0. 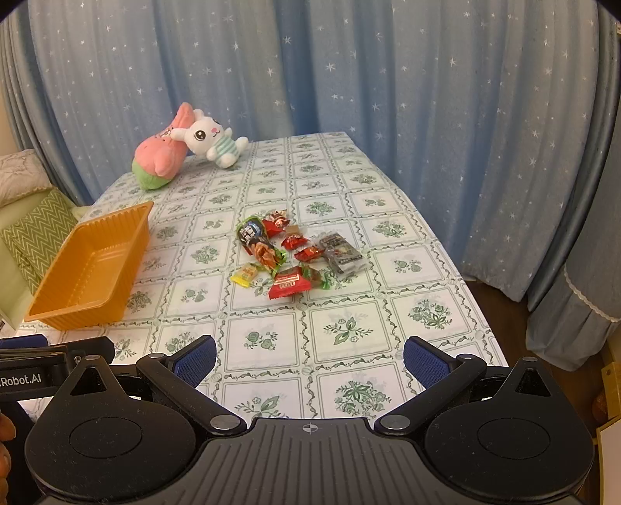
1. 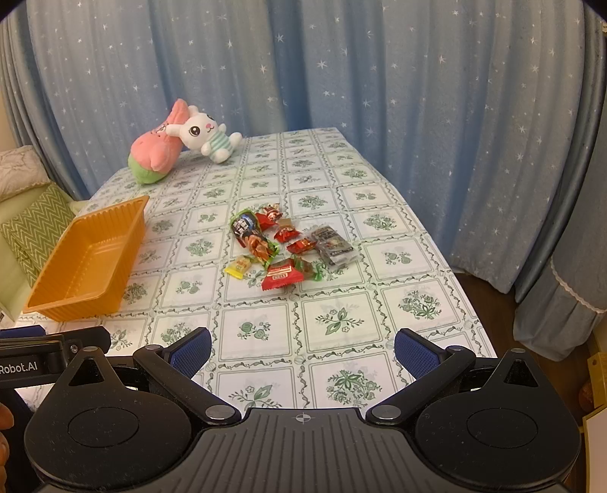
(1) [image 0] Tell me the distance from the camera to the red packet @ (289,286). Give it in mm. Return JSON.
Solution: {"result_mm": 345}
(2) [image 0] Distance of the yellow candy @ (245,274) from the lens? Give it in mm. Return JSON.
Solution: {"result_mm": 398}
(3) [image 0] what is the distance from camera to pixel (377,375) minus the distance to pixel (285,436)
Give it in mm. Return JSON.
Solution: {"result_mm": 228}
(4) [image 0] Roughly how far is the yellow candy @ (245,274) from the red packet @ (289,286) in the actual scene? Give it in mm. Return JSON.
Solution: {"result_mm": 86}
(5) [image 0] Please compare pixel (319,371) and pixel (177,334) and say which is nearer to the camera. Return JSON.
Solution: {"result": "pixel (319,371)"}
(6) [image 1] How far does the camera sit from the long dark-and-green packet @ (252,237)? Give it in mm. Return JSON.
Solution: {"result_mm": 402}
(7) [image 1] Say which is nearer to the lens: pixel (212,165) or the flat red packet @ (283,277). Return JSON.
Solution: {"result": "flat red packet @ (283,277)"}
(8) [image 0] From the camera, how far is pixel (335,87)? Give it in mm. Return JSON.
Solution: {"result_mm": 791}
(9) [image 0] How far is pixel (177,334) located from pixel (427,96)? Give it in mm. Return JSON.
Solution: {"result_mm": 929}
